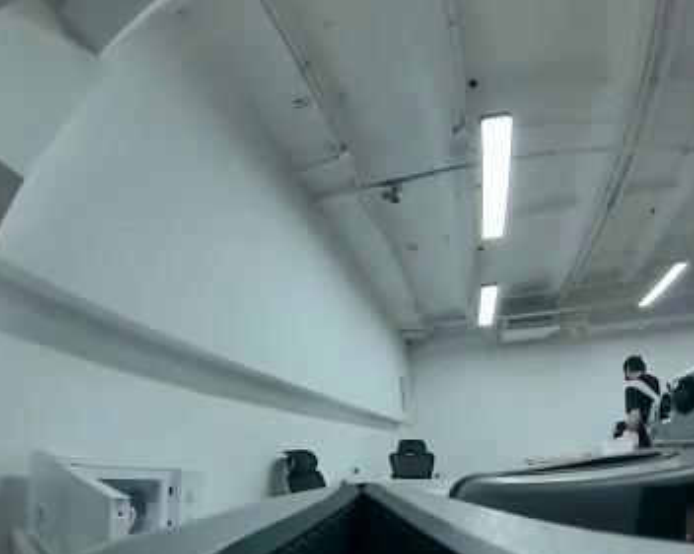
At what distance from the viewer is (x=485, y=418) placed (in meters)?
4.247

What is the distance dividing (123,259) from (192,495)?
830 millimetres

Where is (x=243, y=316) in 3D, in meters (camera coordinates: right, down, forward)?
(-0.536, 0.192, 1.492)

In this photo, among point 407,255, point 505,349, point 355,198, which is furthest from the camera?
point 505,349

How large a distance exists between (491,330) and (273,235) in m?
4.492

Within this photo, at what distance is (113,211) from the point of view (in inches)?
36.83

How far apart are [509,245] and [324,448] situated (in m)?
3.204

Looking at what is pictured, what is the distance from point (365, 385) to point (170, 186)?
2.508 m

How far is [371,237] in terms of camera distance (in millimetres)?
3145

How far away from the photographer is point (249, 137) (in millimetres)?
1872

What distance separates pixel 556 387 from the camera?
4.066m

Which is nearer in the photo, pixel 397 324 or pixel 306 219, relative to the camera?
pixel 306 219

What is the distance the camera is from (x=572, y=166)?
2.490 metres

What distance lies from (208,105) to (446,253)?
290.5 cm

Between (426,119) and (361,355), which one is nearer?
(426,119)

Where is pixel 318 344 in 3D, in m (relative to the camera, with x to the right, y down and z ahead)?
(-0.219, 0.499, 2.187)

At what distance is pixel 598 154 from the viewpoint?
7.585 ft

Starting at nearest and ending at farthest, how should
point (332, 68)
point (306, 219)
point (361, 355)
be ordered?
1. point (332, 68)
2. point (306, 219)
3. point (361, 355)

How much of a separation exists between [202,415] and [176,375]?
23.8cm

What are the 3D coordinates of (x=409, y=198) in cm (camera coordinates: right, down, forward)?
(59.9, -78.8, 291.7)

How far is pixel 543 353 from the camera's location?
4436 mm

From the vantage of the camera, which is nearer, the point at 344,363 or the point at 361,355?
the point at 344,363

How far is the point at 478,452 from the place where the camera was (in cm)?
401.2
